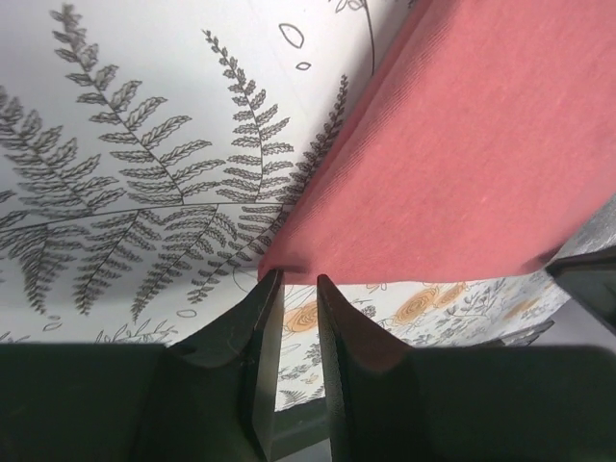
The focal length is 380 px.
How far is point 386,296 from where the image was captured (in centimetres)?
23.7

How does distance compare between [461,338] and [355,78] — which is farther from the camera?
[461,338]

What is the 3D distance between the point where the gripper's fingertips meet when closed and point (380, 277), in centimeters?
5.2

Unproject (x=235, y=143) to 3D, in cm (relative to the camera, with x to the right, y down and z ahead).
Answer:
(-1.9, -2.6, 10.9)

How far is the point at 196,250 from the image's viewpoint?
131mm

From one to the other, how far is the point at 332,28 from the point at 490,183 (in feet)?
0.369

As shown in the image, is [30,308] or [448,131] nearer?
[30,308]

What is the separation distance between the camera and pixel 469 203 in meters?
0.175

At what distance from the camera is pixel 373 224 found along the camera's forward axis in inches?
5.95

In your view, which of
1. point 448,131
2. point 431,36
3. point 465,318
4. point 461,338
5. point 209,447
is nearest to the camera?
point 209,447

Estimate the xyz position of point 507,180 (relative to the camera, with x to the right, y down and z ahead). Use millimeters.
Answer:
(99, -26, 180)

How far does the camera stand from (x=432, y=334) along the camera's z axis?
34.8 centimetres

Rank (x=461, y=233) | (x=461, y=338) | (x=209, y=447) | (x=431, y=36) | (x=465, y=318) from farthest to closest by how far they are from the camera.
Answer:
(x=461, y=338), (x=465, y=318), (x=461, y=233), (x=431, y=36), (x=209, y=447)

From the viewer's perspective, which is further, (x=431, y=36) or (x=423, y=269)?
(x=423, y=269)

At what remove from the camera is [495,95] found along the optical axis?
13.5cm

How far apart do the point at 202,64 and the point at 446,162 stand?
10.0cm

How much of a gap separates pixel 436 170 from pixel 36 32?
130 mm

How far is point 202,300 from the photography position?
151 millimetres

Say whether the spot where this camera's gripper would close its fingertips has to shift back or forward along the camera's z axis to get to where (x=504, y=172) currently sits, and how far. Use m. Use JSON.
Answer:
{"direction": "forward", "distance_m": 0.024}

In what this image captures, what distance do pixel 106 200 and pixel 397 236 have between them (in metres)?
0.114

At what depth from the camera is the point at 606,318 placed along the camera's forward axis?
11.41 inches

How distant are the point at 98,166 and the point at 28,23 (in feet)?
0.109

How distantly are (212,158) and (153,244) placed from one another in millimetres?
35

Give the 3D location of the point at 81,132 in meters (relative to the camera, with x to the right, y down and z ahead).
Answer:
(-0.051, -0.024, 0.087)

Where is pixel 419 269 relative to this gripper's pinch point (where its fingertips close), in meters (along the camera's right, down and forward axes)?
(0.062, 0.000, 0.045)

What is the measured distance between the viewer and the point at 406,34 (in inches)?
4.26

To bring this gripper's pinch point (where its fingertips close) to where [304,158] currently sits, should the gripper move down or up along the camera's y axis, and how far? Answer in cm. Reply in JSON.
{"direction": "up", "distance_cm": 4.3}
